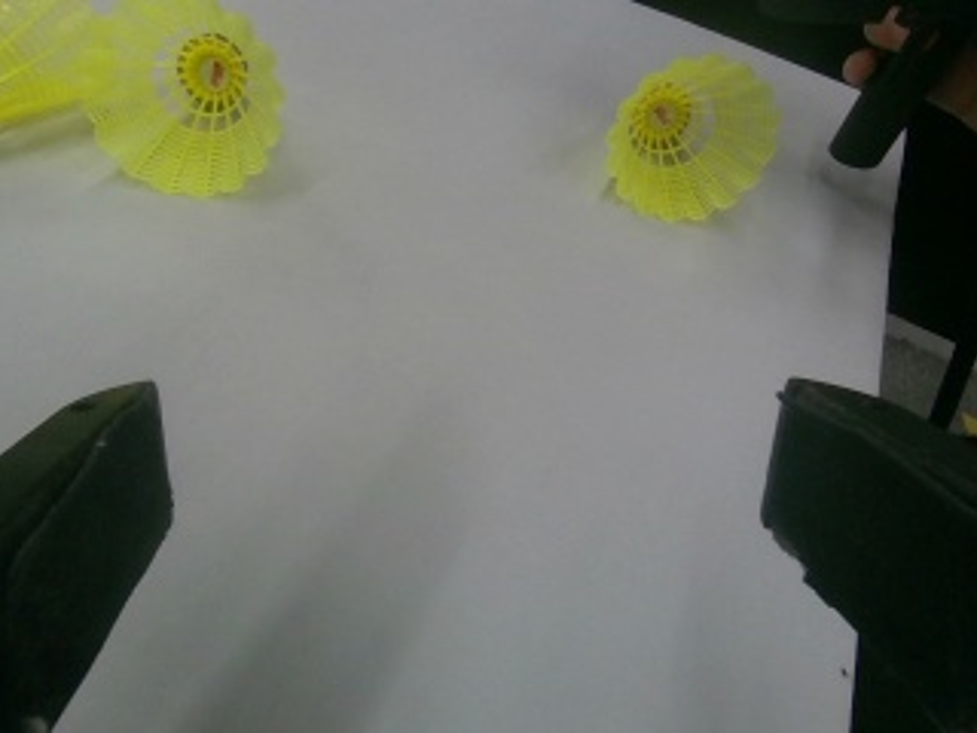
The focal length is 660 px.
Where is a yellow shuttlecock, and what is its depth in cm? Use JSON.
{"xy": [694, 129], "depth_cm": 27.9}
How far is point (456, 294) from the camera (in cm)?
22.3
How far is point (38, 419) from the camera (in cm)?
16.3
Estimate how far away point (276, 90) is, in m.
0.218
